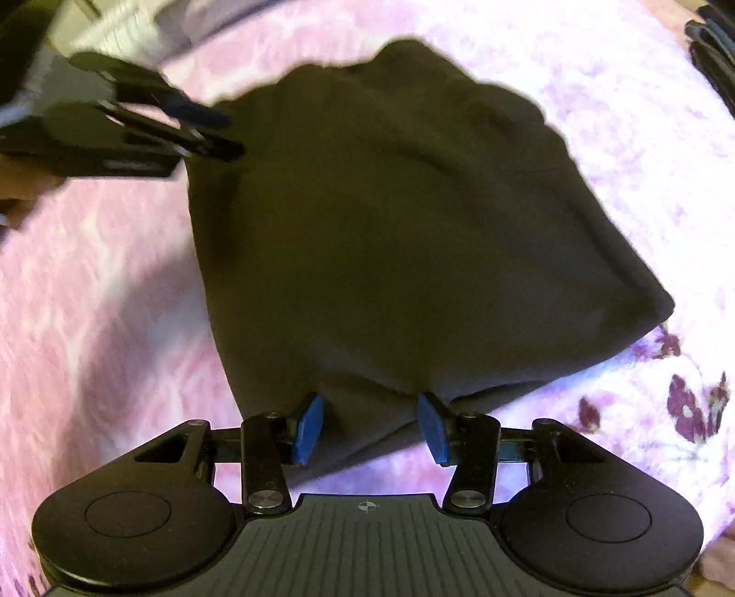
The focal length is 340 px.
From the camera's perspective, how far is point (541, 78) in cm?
23.5

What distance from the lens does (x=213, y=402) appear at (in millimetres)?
210

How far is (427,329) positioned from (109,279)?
301 mm

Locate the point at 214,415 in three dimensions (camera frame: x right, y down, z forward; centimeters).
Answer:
(-10.6, 6.1, 20.8)

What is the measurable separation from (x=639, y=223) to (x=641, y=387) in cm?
11.9

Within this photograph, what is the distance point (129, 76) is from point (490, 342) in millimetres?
246

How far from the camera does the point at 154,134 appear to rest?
0.437ft

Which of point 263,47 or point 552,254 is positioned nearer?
point 552,254

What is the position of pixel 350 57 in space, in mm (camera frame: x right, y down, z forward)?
(-22, -271, 273)

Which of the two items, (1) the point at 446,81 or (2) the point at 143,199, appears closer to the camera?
(1) the point at 446,81

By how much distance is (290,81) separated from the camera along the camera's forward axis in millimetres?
190

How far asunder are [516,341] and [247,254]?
0.427 ft

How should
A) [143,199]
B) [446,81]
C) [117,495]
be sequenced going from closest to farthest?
[117,495] → [446,81] → [143,199]

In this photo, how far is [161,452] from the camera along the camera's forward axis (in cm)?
6.9

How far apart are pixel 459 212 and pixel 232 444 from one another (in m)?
0.129

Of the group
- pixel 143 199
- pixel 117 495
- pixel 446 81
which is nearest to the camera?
pixel 117 495

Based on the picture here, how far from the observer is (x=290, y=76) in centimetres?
19.2

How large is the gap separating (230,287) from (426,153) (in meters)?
0.117

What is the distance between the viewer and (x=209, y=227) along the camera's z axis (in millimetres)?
171

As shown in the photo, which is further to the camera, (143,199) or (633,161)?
(143,199)

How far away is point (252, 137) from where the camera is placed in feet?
0.606

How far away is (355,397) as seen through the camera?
13.9 cm

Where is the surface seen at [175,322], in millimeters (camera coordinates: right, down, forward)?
(-149, -1, 230)
